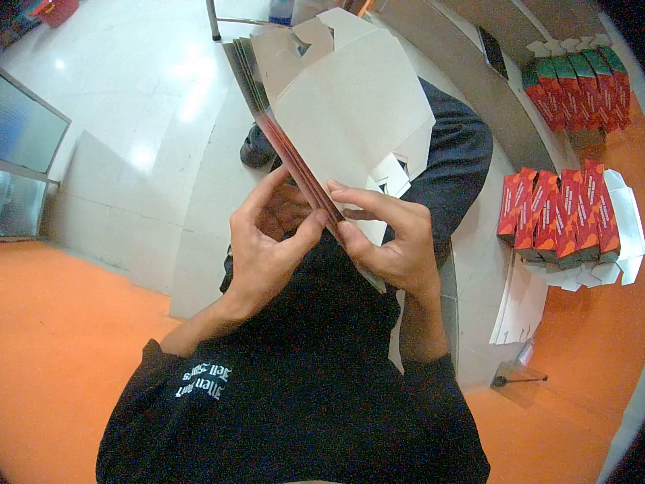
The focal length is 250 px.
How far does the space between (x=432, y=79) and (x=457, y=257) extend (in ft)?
1.484

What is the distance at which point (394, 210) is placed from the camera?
0.627ft

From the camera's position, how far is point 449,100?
376mm

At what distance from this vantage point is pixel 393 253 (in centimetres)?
20.6

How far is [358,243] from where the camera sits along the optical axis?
201mm

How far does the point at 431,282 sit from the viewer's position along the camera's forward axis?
0.741 ft

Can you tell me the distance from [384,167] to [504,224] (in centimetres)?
41.1

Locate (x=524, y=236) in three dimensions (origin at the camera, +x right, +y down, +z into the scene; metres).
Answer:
(0.484, -0.015, 0.442)

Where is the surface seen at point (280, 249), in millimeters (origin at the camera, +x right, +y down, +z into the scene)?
(-32, 6, 188)

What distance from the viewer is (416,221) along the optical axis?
188 millimetres

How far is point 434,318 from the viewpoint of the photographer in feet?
0.847

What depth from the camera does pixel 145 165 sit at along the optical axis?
827mm

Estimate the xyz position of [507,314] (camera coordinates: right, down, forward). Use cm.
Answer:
(57.0, 21.6, 57.2)

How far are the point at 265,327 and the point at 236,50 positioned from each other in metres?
0.239

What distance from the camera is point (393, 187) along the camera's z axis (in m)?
0.378
